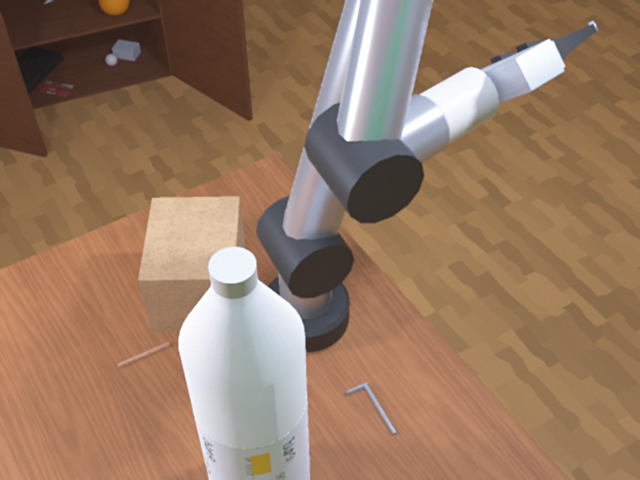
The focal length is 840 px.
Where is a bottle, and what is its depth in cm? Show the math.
Position in the image: (247, 375)
Edges: (183, 366), (305, 362)
Span in the image = √((305 − 183)² + (366 − 362)²) = 122 px
True span ≈ 8.4 cm
Depth = focal length × true span / span in the image = 840 × 8.4 / 122 = 57.8 cm
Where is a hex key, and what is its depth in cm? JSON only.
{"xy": [376, 404], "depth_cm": 81.1}
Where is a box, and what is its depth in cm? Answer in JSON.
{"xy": [184, 254], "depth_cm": 83.3}
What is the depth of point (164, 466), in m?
0.773
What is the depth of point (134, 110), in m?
2.387
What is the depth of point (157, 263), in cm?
82.5
